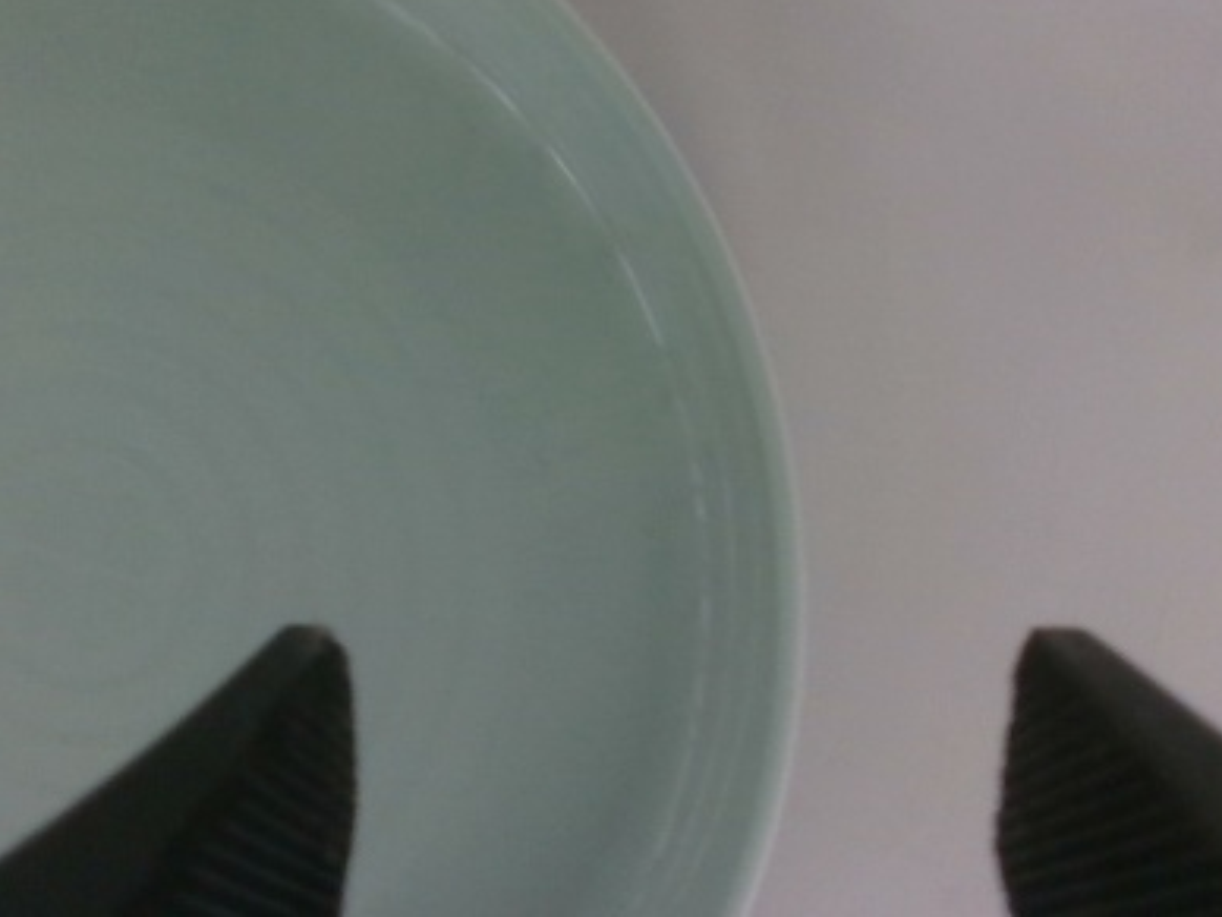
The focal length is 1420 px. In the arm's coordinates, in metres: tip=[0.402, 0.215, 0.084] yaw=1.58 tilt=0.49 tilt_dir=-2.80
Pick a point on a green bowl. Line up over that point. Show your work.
Green bowl: at (171, 322)
Where the gripper would land: (729, 665)
Error right in the image ≈ -0.071 m
Error up in the image ≈ 0.044 m
Image right, in the arm's axes = (cos(yaw), sin(yaw)) = (cos(1.58), sin(1.58)) = (-0.009, 1.000)
Image up, in the arm's axes = (-sin(yaw), cos(yaw)) = (-1.000, -0.009)
Move = error right · image right + error up · image up = -0.071 · (-0.009, 1.000) + 0.044 · (-1.000, -0.009) = (-0.043, -0.071) m
Goal = tip + move = (0.402, 0.215) + (-0.043, -0.071) = (0.359, 0.144) m
Distance to move = √((-0.043)² + (-0.071)²) = 0.083 m
Already lined up (within 0.02 m)? 0.083 ≥ 0.02, so no
